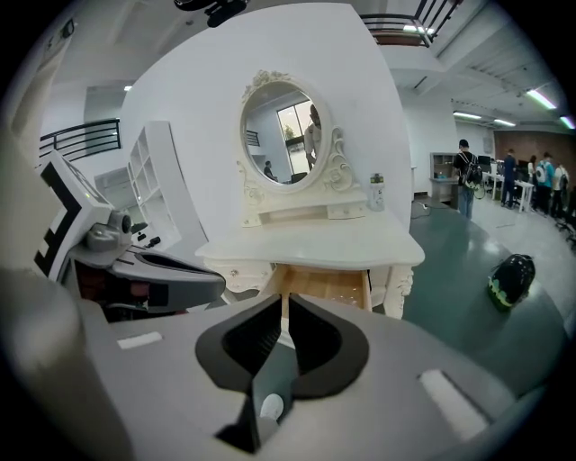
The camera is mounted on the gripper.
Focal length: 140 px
sensor-to-surface at (264, 128) distance (m): 0.681
sensor-to-little bottle near (377, 191) distance (m): 0.542
sensor-to-surface at (315, 124) distance (m): 0.572
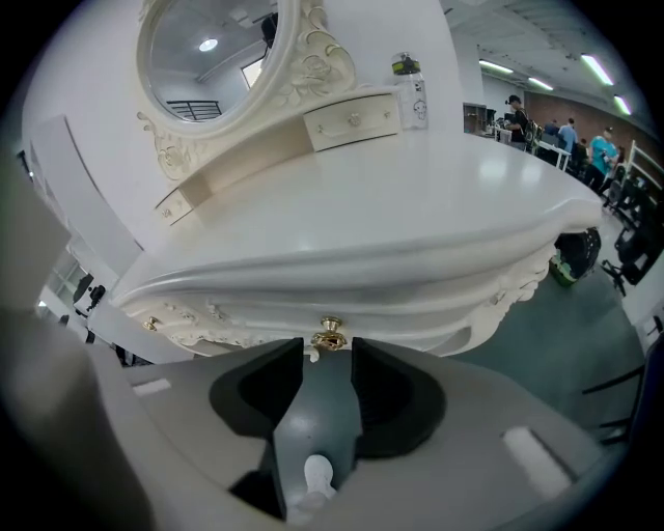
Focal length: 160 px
sensor-to-surface at (196, 206) distance (m): 0.368
sensor-to-surface at (286, 132) distance (m): 0.298
sensor-to-surface at (227, 322) distance (m): 0.187
